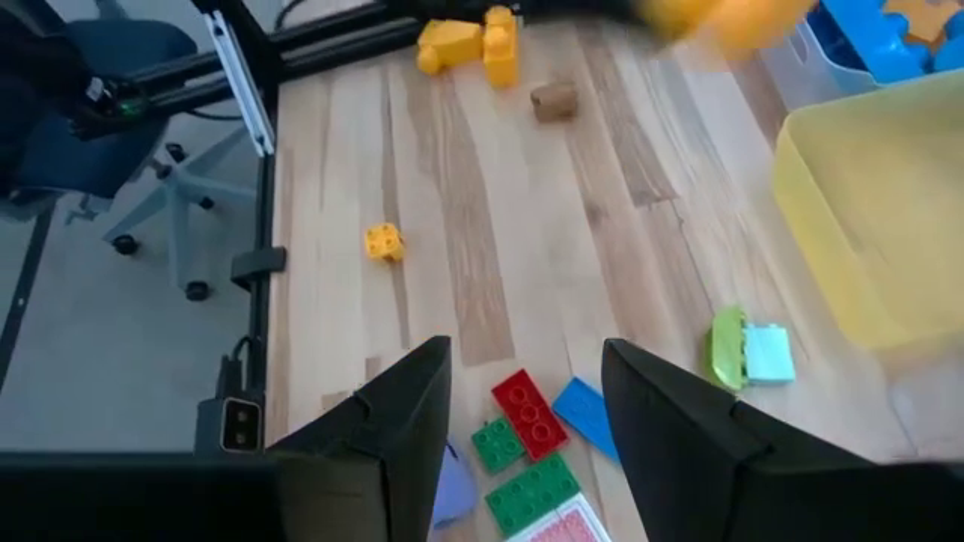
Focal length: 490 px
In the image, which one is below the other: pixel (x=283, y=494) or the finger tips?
In the image, pixel (x=283, y=494) is below the finger tips.
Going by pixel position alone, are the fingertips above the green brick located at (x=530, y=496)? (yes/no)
Yes.
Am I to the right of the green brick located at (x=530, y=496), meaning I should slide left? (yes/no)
No.
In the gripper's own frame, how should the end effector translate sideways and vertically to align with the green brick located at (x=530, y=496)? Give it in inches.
You'd move 0.9 in right and 8.6 in down.
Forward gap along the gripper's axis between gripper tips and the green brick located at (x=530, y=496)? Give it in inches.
Still 6.9 in.
